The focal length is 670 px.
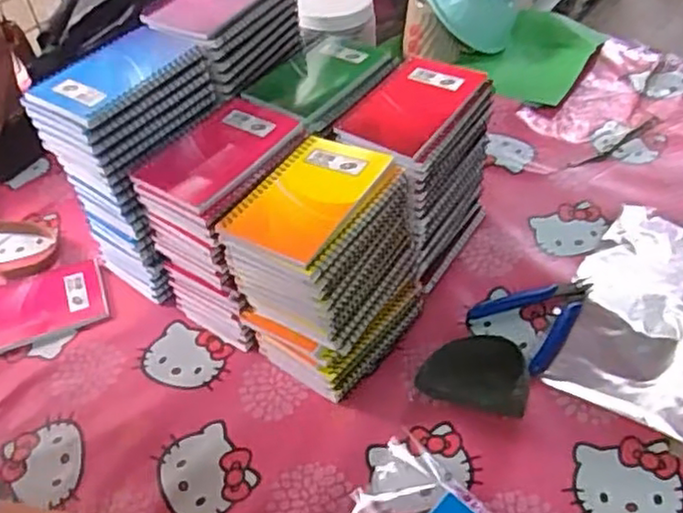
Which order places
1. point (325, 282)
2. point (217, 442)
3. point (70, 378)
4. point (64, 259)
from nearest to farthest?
point (325, 282), point (217, 442), point (70, 378), point (64, 259)

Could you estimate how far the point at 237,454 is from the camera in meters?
0.553

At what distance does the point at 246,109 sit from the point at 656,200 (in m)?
0.444

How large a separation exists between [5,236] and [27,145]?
24.4 centimetres

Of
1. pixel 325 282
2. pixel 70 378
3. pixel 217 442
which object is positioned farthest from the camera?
pixel 70 378

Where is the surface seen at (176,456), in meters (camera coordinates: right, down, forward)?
(-0.138, 0.167, 0.558)

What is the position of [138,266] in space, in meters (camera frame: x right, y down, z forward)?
(-0.198, 0.009, 0.654)

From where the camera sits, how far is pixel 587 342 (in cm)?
60.0

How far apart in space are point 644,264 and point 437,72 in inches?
10.74

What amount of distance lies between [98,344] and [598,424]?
1.509ft

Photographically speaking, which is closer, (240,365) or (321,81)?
(240,365)

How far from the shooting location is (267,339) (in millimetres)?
587

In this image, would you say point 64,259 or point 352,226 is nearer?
point 352,226

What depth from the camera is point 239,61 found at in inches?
25.36

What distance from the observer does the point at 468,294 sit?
65.3 centimetres

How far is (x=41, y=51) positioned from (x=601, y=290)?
843mm

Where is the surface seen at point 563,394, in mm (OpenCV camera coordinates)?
(189, 117, 570)

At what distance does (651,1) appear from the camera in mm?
1510

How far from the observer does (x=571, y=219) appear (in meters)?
0.713

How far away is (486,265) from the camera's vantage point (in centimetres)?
67.9

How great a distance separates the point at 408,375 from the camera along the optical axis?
59.3cm

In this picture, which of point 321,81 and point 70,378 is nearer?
point 70,378

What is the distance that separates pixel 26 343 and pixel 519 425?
1.533ft
